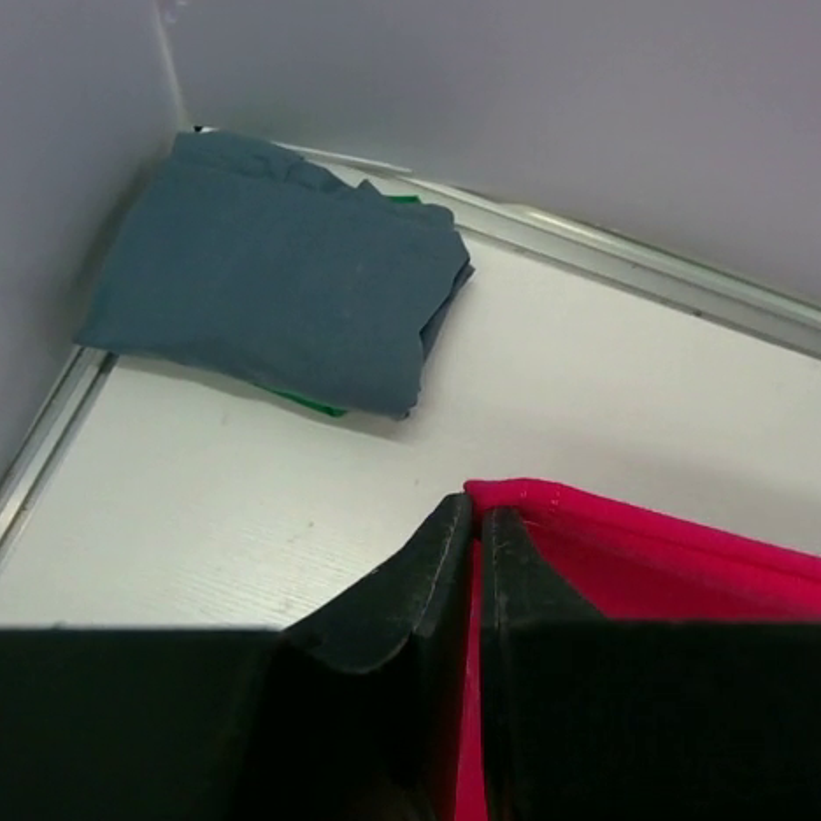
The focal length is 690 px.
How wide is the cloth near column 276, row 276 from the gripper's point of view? around 0.277 metres
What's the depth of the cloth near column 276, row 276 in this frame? around 0.548 metres
